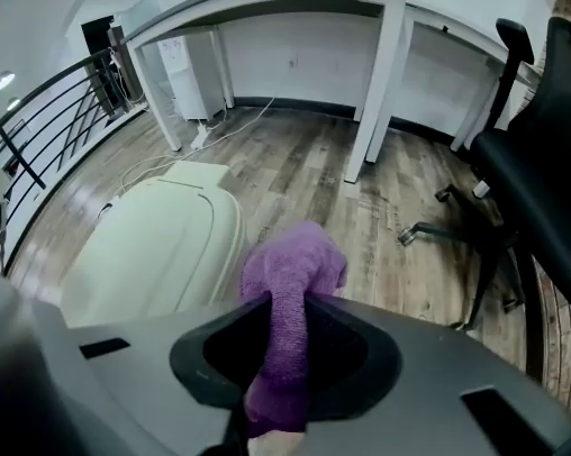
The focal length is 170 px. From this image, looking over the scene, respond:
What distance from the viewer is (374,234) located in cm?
59.6

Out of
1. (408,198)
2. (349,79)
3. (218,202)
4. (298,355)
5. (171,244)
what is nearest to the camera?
(298,355)

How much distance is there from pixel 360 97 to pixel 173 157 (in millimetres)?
1340

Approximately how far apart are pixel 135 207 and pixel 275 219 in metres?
0.493

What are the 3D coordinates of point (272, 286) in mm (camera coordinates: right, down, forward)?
(-8, 38, 107)

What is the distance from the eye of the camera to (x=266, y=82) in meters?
1.053

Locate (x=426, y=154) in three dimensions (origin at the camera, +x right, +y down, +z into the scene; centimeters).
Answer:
(93.0, -46.4, 85.8)

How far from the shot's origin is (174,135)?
2.884 ft

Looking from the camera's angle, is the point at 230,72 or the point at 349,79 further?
the point at 230,72

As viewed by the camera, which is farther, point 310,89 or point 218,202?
point 310,89

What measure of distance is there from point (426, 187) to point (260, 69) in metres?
1.392

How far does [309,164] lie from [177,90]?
124.9 cm

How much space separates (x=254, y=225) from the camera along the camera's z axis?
2.092 feet

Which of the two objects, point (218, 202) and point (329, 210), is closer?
point (218, 202)

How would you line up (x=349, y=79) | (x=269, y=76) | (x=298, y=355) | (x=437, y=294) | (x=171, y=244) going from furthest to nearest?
(x=269, y=76), (x=349, y=79), (x=437, y=294), (x=171, y=244), (x=298, y=355)

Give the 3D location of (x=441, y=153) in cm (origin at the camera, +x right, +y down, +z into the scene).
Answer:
(110.5, -50.2, 87.4)

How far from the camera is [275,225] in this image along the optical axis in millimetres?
634

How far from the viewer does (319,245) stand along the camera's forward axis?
0.119 m

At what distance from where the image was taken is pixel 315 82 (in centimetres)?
95.7

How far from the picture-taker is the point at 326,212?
2.150 ft

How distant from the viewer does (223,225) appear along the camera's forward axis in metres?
0.168

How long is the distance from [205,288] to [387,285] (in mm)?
553

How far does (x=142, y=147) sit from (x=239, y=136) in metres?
0.871
